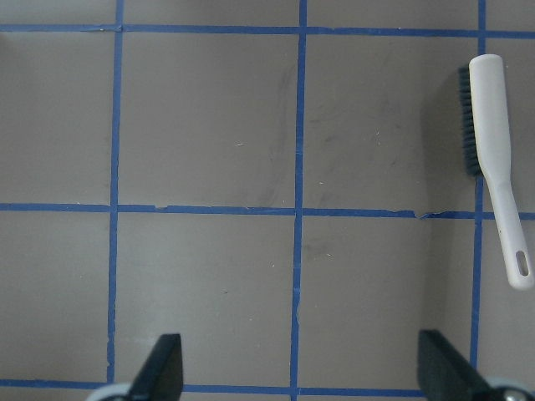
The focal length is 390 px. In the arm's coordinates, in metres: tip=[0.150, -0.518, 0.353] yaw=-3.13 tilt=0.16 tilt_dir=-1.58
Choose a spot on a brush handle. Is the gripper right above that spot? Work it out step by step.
Brush handle: at (519, 269)
Where the gripper would land: (280, 259)
Error right in the image: about 0.262 m
Error up in the image: about -0.007 m
Image right, in the arm's axes = (cos(yaw), sin(yaw)) = (cos(-3.13), sin(-3.13)) = (-1.000, -0.012)
Image up, in the arm's axes = (-sin(yaw), cos(yaw)) = (0.012, -1.000)
Move = error right * image right + error up * image up = 0.262 * (-1.000, -0.012) + (-0.007) * (0.012, -1.000) = (-0.262, 0.004) m
Target = tip + move = (0.150, -0.518) + (-0.262, 0.004) = (-0.112, -0.514) m
Length of the move = sqrt((-0.262)^2 + 0.004^2) = 0.262 m
Lined up (within 0.02 m)? 0.262 >= 0.02, so no
